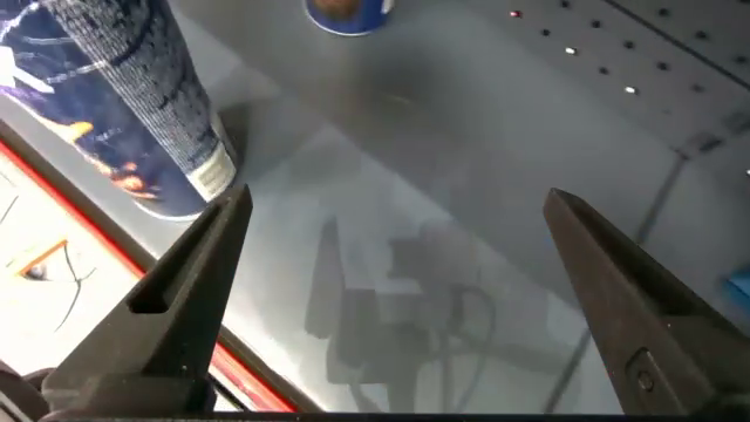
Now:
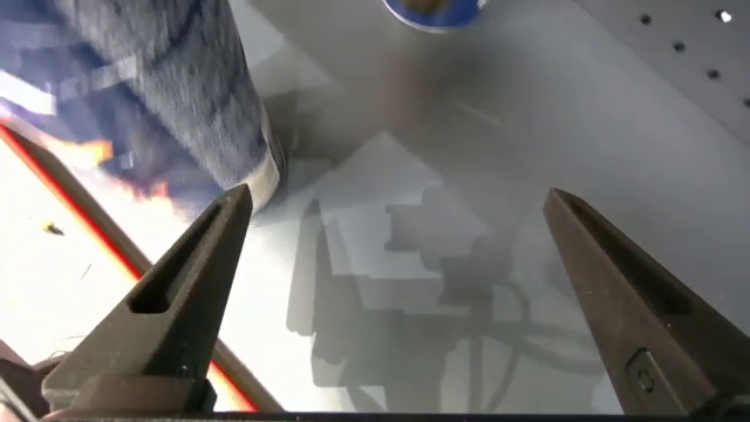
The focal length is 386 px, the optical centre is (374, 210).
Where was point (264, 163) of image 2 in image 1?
[216, 153]
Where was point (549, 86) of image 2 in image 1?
[460, 78]
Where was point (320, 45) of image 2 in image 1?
[264, 60]
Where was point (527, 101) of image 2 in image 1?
[443, 91]
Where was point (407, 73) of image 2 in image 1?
[339, 77]
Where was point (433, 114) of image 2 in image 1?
[363, 108]
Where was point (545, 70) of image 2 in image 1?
[456, 66]
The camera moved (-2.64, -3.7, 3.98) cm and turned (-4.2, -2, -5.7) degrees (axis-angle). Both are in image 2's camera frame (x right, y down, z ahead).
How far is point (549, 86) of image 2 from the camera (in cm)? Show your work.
Same point in image 1: (460, 78)
Lens distortion: small
Corrected for the turn = (460, 78) rotated by (4.2, 2, 5.7) degrees = (492, 55)
Parallax in x = 492 − 549 = -57 px
Pixels from centre = 492 − 374 = 118 px
Depth = (focal length × move right − pixels from centre × move ahead) / parallax = (386 × (-2.64) − 118 × 3.98) / (-57) = (-1019.04 − 469.64) / (-57) = -1488.68 / (-57) = 26.1 cm
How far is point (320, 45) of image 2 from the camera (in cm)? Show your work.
Same point in image 1: (264, 60)
Lens distortion: small
Corrected for the turn = (264, 60) rotated by (4.2, 2, 5.7) degrees = (292, 18)
Parallax in x = 292 − 320 = -28 px
Pixels from centre = 292 − 374 = -82 px
Depth = (focal length × move right − pixels from centre × move ahead) / parallax = (386 × (-2.64) − (-82) × 3.98) / (-28) = (-1019.04 − (-326.36)) / (-28) = -692.68 / (-28) = 24.7 cm
